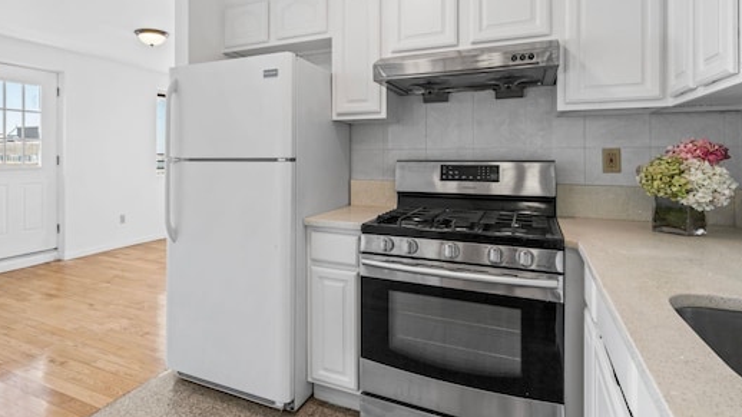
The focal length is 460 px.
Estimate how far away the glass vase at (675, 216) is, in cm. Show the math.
Edges: (652, 214), (706, 222)
True size ≈ 21.5 cm
Size in the image = √((706 - 652)² + (222 - 214)²) = 55 px
Distance from the camera = focal length · true size / size in the image = 460 · 21.5 / 55 = 179.8 cm
